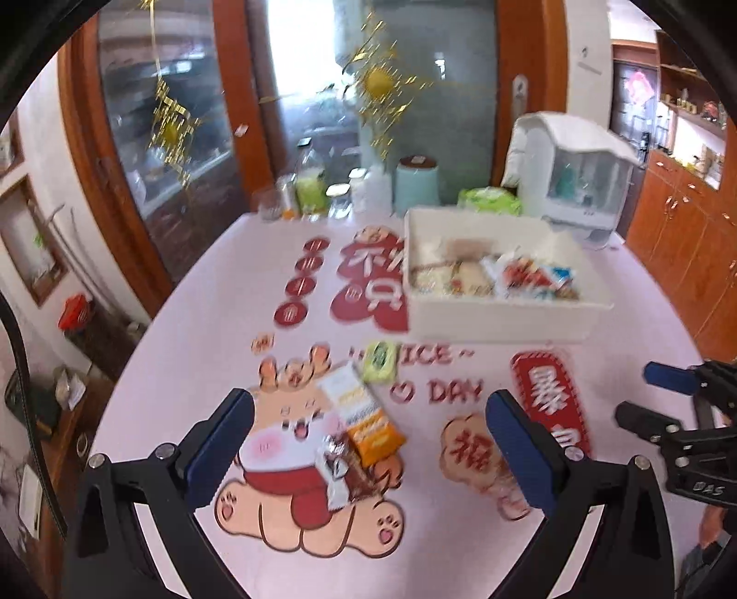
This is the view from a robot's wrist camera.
xyz of the small green packet relative to the camera, in centimeters, axes x right, y down, z forward.
(1.5, 6.1, 34.3)
